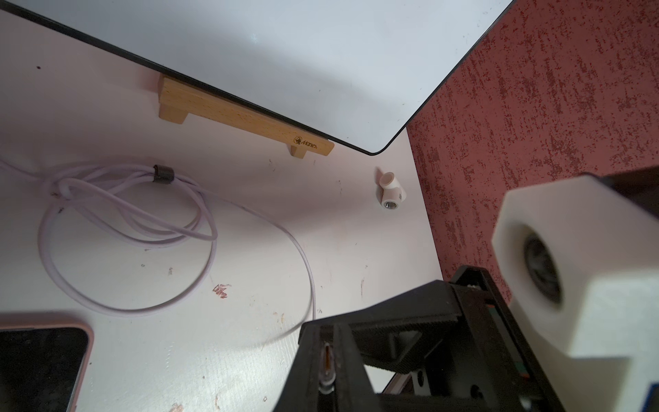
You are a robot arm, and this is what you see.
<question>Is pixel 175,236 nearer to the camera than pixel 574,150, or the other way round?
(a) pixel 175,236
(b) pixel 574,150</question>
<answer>a</answer>
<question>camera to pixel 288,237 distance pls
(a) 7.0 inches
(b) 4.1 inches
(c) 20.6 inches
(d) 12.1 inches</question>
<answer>d</answer>
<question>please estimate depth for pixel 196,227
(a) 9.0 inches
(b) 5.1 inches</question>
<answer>a</answer>
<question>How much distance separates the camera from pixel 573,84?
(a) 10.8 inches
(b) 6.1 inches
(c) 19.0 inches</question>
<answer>c</answer>
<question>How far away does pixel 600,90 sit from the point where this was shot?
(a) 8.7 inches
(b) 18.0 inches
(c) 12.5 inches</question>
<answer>b</answer>
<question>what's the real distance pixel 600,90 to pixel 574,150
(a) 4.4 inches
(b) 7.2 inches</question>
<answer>a</answer>
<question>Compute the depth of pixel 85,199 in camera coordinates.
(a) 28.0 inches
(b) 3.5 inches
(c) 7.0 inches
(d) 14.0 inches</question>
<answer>c</answer>
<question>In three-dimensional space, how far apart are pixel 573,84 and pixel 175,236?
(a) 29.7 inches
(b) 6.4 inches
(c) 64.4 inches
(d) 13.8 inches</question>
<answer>a</answer>
